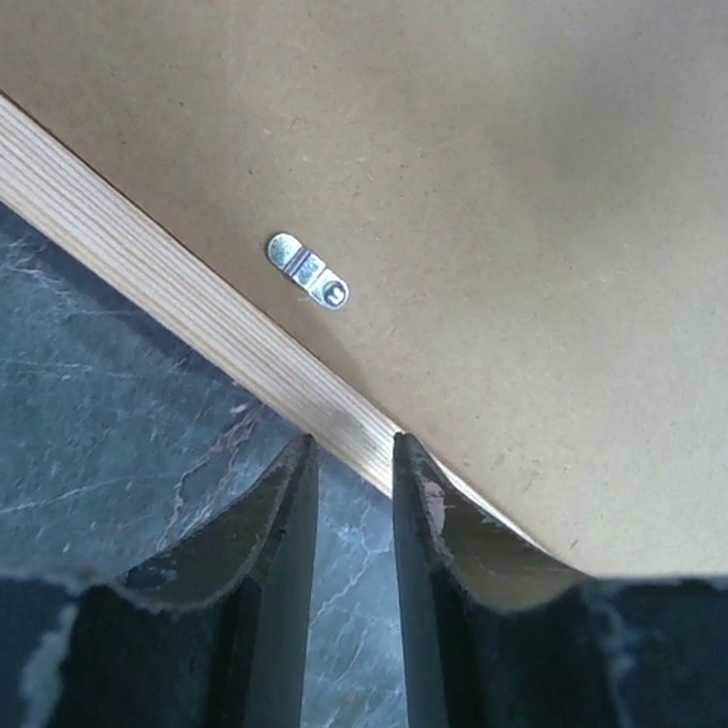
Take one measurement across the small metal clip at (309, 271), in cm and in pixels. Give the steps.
True size: about 2.3 cm
Endpoints: (271, 239), (345, 302)
Apparent size = sqrt((345 - 271)^2 + (302 - 239)^2) = 97 px
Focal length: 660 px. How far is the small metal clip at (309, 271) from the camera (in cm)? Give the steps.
Depth = focal length * true size / apparent size = 660 * 2.3 / 97 = 15.6 cm
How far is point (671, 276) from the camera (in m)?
0.203
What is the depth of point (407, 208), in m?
0.162
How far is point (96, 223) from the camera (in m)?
0.136
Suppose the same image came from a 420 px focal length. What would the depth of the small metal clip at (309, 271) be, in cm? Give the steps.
Depth = focal length * true size / apparent size = 420 * 2.3 / 97 = 10.0 cm
